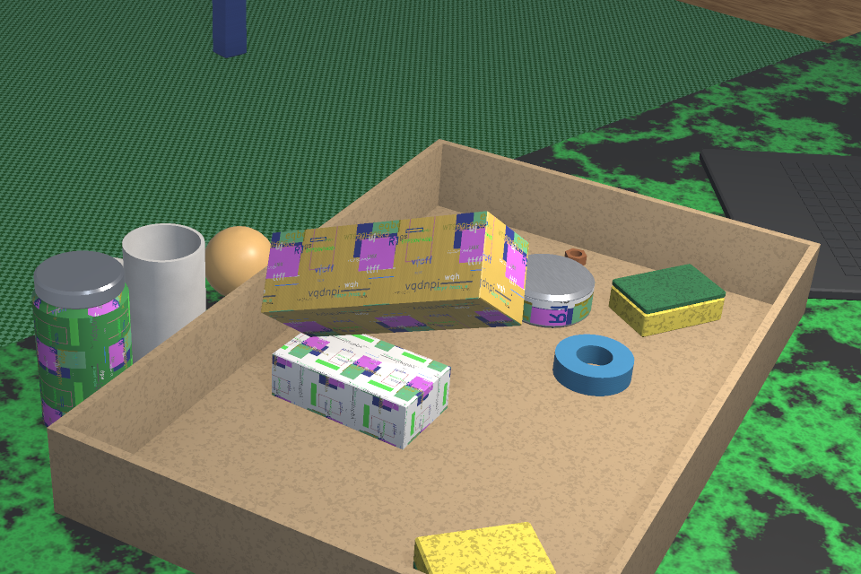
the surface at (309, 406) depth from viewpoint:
1.12 meters
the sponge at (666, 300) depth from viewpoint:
1.26 meters
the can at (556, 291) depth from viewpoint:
1.25 meters
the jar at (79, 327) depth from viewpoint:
1.01 meters
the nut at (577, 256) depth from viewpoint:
1.37 meters
